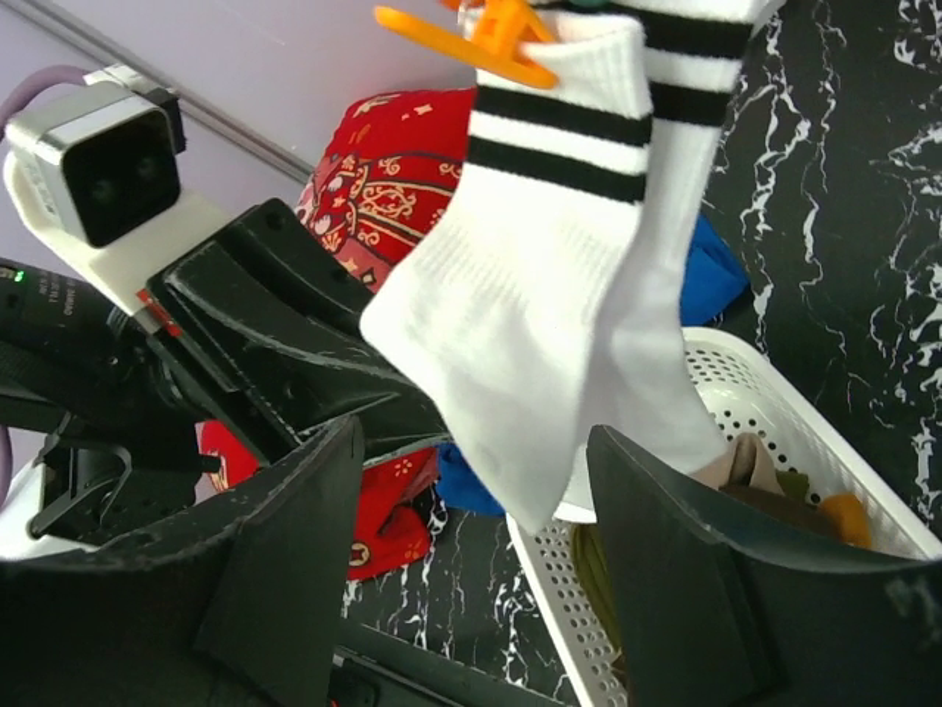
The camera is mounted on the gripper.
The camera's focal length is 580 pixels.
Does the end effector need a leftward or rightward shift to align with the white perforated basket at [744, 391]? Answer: Right.
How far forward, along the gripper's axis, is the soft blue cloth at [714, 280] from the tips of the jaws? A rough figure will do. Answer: ~11 in.
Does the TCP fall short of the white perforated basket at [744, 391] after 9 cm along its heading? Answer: Yes.
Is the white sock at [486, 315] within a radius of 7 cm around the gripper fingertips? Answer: Yes.
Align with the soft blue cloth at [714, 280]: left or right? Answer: Right.
